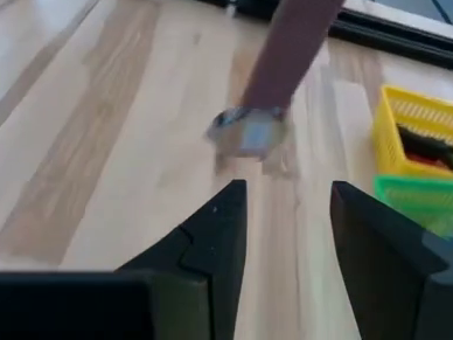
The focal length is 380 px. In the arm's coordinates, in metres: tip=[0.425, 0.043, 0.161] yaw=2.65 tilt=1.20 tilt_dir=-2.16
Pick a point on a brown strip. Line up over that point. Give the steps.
Brown strip: pixel (34, 236)
Going straight down, the gripper lands: below the image
Gap right in the image ≈ -0.119 m
Gap up in the image ≈ 0.072 m
Image right, in the arm's axes = (cos(yaw), sin(yaw)) = (cos(2.65), sin(2.65)) = (-0.882, 0.472)
Image up, in the arm's axes = (-sin(yaw), cos(yaw)) = (-0.472, -0.882)
Move = gap right × image right + gap up × image up = -0.119 × (-0.882, 0.472) + 0.072 × (-0.472, -0.882) = (0.071, -0.120) m
New position = tip + move = (0.425, 0.043) + (0.071, -0.120) = (0.496, -0.077) m
Distance to move = √(0.071² + (-0.120)²) = 0.139 m
Already lined up (within 0.02 m)? 0.139 ≥ 0.02, so no
